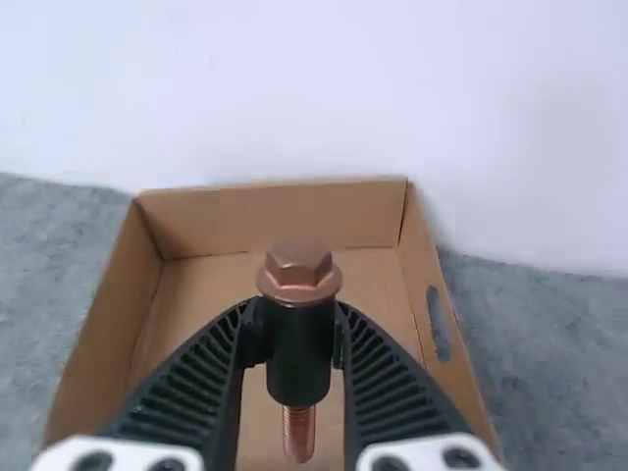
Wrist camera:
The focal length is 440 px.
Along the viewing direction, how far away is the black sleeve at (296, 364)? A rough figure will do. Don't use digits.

twelve centimetres

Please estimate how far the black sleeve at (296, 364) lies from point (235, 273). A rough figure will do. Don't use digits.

twenty-two centimetres

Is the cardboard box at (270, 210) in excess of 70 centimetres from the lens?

no

